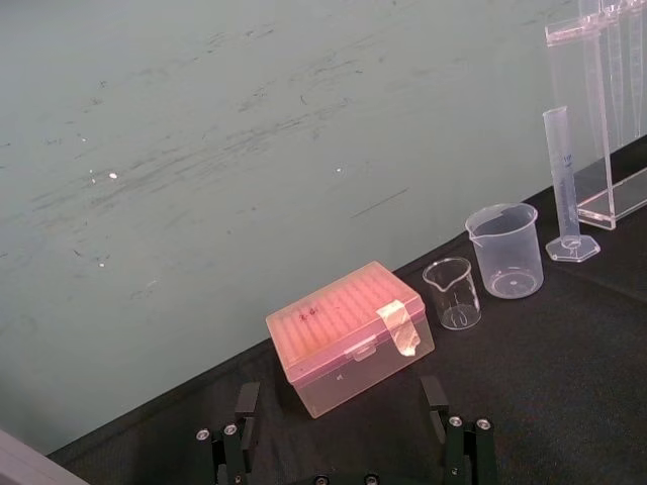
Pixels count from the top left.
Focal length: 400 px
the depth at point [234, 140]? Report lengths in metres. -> 0.603 metres.
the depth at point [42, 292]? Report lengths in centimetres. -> 59.6 centimetres.
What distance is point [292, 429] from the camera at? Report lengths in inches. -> 12.8 inches.
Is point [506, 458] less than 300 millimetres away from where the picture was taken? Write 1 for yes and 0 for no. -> 1
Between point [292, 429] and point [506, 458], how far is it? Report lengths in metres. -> 0.169 metres.
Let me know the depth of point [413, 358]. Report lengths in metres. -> 0.331 metres.
